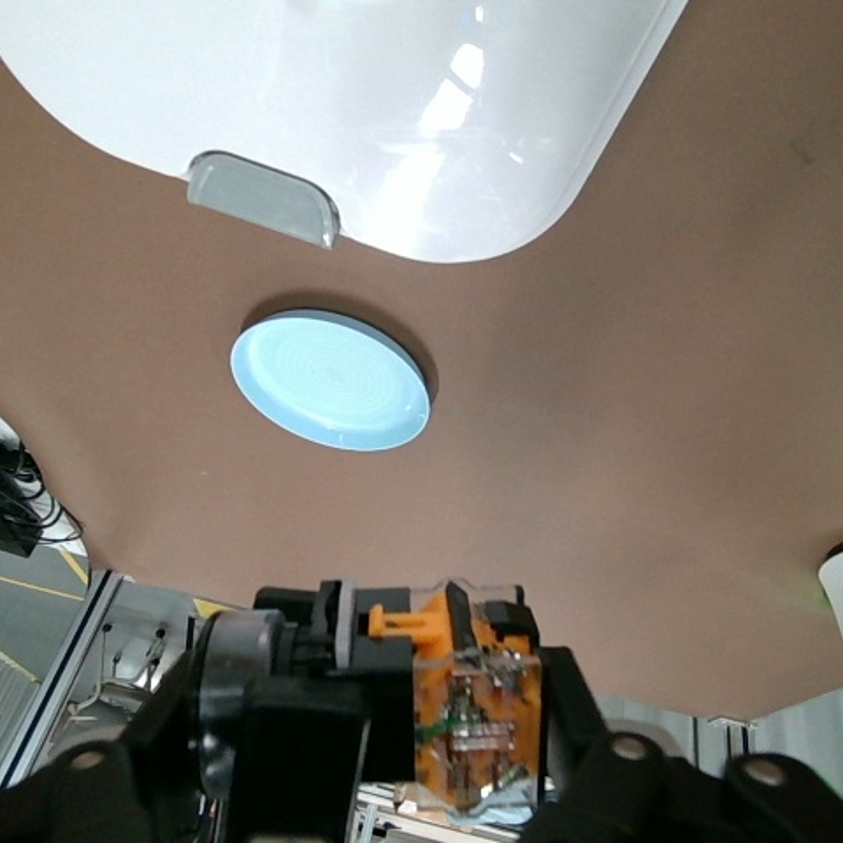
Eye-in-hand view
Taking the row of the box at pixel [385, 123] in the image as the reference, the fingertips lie below it.
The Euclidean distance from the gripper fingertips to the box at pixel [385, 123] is 19.3 centimeters.
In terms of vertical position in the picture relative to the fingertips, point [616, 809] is further down.
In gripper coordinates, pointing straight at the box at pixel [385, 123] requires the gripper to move up.
